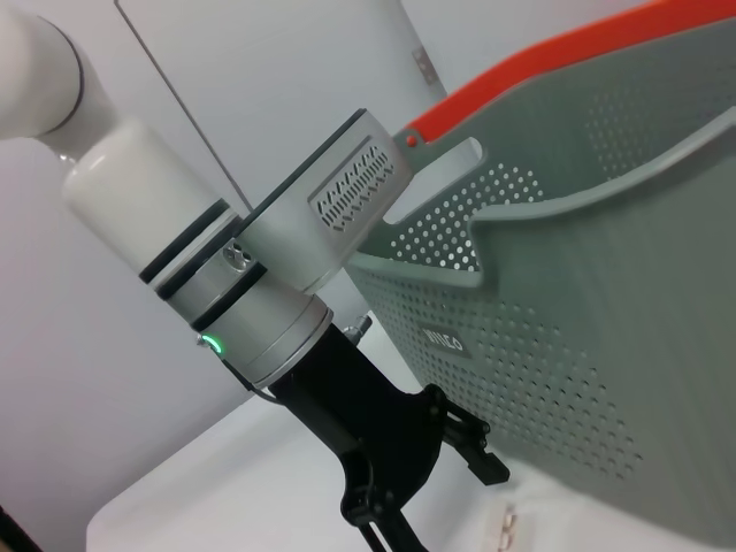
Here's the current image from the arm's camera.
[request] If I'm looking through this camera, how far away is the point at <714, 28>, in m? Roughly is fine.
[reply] 0.44m
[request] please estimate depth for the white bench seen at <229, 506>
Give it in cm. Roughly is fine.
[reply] 60cm
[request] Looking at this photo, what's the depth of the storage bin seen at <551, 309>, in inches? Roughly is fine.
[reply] 12in
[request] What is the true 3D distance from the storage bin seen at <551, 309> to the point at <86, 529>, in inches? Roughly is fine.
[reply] 24in
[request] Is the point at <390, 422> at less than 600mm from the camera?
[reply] yep
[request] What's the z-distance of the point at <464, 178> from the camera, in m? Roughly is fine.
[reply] 0.60m
